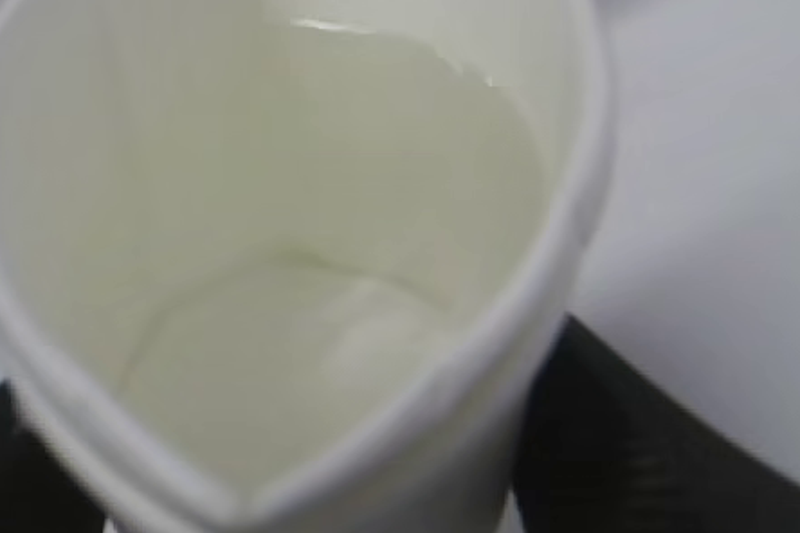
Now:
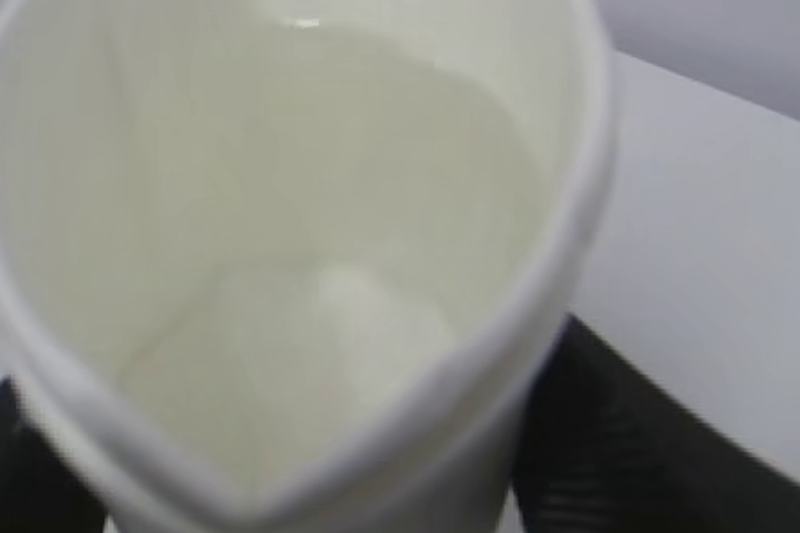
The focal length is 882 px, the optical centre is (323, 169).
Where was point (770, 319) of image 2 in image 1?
out of view
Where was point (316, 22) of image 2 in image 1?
moved
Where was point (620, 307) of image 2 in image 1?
out of view
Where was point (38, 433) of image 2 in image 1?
on the gripper
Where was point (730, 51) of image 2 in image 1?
out of view
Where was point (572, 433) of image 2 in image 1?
on the gripper
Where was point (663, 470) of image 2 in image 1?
on the gripper
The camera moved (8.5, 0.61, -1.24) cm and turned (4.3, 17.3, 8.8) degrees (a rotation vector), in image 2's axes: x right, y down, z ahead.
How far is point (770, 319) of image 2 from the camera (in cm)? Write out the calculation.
Match in image 1: out of view, so can't triangulate
Depth by eye ≈ 24.1 cm
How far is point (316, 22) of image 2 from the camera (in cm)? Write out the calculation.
Match in image 1: it moved, so can't triangulate
Depth by eye ≈ 12.3 cm
